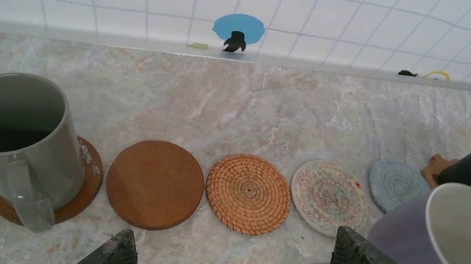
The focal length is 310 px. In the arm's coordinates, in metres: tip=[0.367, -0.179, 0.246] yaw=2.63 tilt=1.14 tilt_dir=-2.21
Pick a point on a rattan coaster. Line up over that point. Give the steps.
Rattan coaster: pixel (249, 193)
Spot straight below the gripper: below the picture
Error right in the picture ≈ 0.084 m
Error up in the picture ≈ 0.141 m
Picture right, in the arm's axes = (cos(yaw), sin(yaw)) = (cos(2.63), sin(2.63)) = (-0.872, 0.490)
Picture up, in the arm's axes = (-sin(yaw), cos(yaw)) = (-0.490, -0.872)
Move = error right × picture right + error up × picture up = 0.084 × (-0.872, 0.490) + 0.141 × (-0.490, -0.872) = (-0.142, -0.082) m
New position = tip + move = (0.367, -0.179) + (-0.142, -0.082) = (0.225, -0.261) m
Length of the move = √((-0.142)² + (-0.082)²) = 0.164 m
Lined up already (within 0.02 m)? 0.164 ≥ 0.02, so no
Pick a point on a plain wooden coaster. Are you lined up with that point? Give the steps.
Plain wooden coaster: pixel (156, 184)
Spot straight below the gripper: below the picture
Error right in the picture ≈ -0.029 m
Error up in the picture ≈ 0.135 m
Picture right, in the arm's axes = (cos(yaw), sin(yaw)) = (cos(2.63), sin(2.63)) = (-0.872, 0.490)
Picture up, in the arm's axes = (-sin(yaw), cos(yaw)) = (-0.490, -0.872)
Move = error right × picture right + error up × picture up = -0.029 × (-0.872, 0.490) + 0.135 × (-0.490, -0.872) = (-0.041, -0.132) m
New position = tip + move = (0.367, -0.179) + (-0.041, -0.132) = (0.326, -0.311) m
Length of the move = √((-0.041)² + (-0.132)²) = 0.138 m
Lined up (within 0.02 m)? 0.138 ≥ 0.02, so no
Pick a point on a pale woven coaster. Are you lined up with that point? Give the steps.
Pale woven coaster: pixel (329, 195)
Spot straight below the gripper: below the picture
Error right in the picture ≈ 0.192 m
Error up in the picture ≈ 0.148 m
Picture right, in the arm's axes = (cos(yaw), sin(yaw)) = (cos(2.63), sin(2.63)) = (-0.872, 0.490)
Picture up, in the arm's axes = (-sin(yaw), cos(yaw)) = (-0.490, -0.872)
Move = error right × picture right + error up × picture up = 0.192 × (-0.872, 0.490) + 0.148 × (-0.490, -0.872) = (-0.240, -0.035) m
New position = tip + move = (0.367, -0.179) + (-0.240, -0.035) = (0.127, -0.214) m
Length of the move = √((-0.240)² + (-0.035)²) = 0.243 m
Lined up (within 0.02 m)? 0.243 ≥ 0.02, so no
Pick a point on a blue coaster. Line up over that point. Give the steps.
Blue coaster: pixel (395, 184)
Spot straight below the gripper: below the picture
Error right in the picture ≈ 0.304 m
Error up in the picture ≈ 0.178 m
Picture right, in the arm's axes = (cos(yaw), sin(yaw)) = (cos(2.63), sin(2.63)) = (-0.872, 0.490)
Picture up, in the arm's axes = (-sin(yaw), cos(yaw)) = (-0.490, -0.872)
Move = error right × picture right + error up × picture up = 0.304 × (-0.872, 0.490) + 0.178 × (-0.490, -0.872) = (-0.352, -0.006) m
New position = tip + move = (0.367, -0.179) + (-0.352, -0.006) = (0.015, -0.185) m
Length of the move = √((-0.352)² + (-0.006)²) = 0.352 m
Lined up already (within 0.02 m)? 0.352 ≥ 0.02, so no
